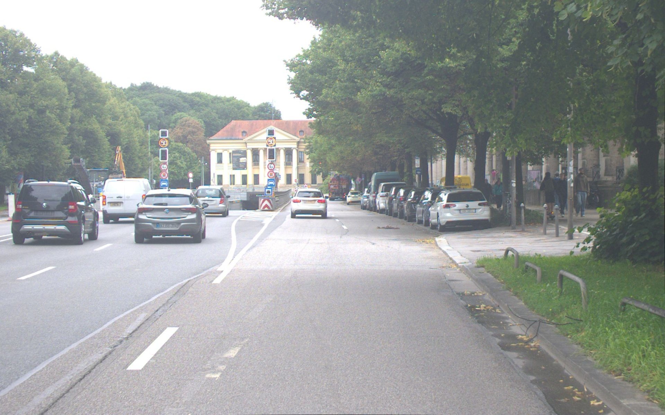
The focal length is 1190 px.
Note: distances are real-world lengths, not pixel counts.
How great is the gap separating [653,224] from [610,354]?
32.4 ft

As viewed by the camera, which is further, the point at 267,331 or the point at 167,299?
the point at 167,299

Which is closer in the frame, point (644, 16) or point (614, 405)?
point (614, 405)

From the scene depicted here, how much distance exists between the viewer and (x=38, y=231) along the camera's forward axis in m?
29.5

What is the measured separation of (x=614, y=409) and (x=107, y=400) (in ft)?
11.6

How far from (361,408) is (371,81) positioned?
3092 cm

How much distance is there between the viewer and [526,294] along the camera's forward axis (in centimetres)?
1553

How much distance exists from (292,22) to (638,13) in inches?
420

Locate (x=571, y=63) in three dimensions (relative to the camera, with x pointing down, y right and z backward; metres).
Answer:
(-2.21, 3.82, -18.81)

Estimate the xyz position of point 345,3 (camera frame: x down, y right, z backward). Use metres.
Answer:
(-2.92, 0.23, -17.43)

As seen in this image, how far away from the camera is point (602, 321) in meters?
10.7

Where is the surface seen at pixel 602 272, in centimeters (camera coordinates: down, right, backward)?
(103, 409, -1782)

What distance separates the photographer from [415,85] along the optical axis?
3732cm

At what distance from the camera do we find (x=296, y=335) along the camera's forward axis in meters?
12.2

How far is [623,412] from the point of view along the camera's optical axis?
26.4 ft

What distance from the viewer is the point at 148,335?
12.2 meters

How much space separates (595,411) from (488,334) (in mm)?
4342

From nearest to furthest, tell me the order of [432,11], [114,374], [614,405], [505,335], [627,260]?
[614,405] → [114,374] → [505,335] → [432,11] → [627,260]

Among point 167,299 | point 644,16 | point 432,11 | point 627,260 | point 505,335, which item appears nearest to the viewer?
point 644,16

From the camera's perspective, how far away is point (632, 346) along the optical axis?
30.0 ft

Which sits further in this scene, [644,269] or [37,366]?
[644,269]

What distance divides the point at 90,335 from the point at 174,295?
459 centimetres

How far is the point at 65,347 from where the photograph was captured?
11.3m
